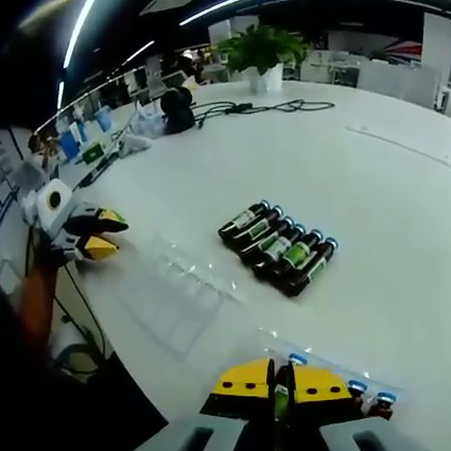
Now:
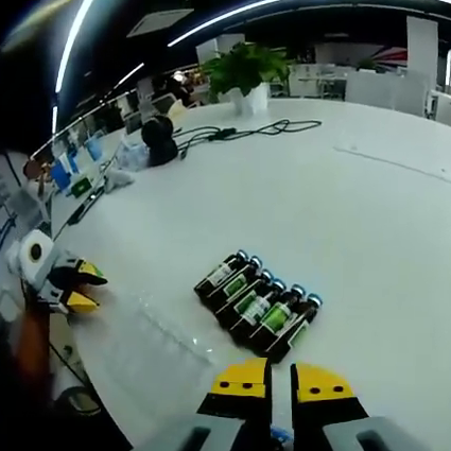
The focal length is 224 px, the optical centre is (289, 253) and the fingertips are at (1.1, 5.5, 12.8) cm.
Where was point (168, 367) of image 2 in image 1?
[189, 304]
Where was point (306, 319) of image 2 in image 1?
[323, 258]
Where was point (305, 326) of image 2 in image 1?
[323, 263]
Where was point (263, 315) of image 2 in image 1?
[285, 252]
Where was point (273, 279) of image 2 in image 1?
[294, 224]
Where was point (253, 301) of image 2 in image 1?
[275, 241]
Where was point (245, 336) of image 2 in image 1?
[268, 271]
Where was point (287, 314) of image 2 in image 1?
[306, 252]
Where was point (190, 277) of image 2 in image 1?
[212, 225]
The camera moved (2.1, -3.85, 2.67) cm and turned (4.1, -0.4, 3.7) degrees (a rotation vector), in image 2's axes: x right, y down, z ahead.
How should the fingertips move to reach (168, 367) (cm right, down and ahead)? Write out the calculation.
Same point in image 1: (189, 304)
Lens distortion: too large to triangulate
Estimated depth ≈ 17.0 cm
Right of the camera ≈ -11.5 cm
Down from the camera ≈ 10.9 cm
Offset = (right, down, depth) − fingertips = (-11.5, 10.9, 17.0) − (1.1, 5.5, 12.8) = (-12.6, 5.4, 4.2) cm
Would the fingertips close on that exact spot? no
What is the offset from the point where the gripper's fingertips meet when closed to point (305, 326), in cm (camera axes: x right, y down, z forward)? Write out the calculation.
Same point in image 1: (323, 263)
Lens distortion: small
With the camera's turn undone = (323, 263) rotated by (-4.1, 0.4, -3.7) degrees = (326, 277)
Disparity in y = 277 − 326 = -49 px
Pixels from centre = 277 − 253 = 24 px
Depth = (focal length × move down − pixels from centre × move ahead) / disparity = (224 × (-3.85) − 24 × 2.67) / (-49) = (-862.4 − 64.08) / (-49) = -926.48 / (-49) = 18.9 cm
Right of the camera ≈ 1.4 cm
Down from the camera ≈ 6.4 cm
Offset = (right, down, depth) − fingertips = (1.4, 6.4, 18.9) − (1.1, 5.5, 12.8) = (0.3, 0.9, 6.1) cm
Would the fingertips close on that exact spot? no
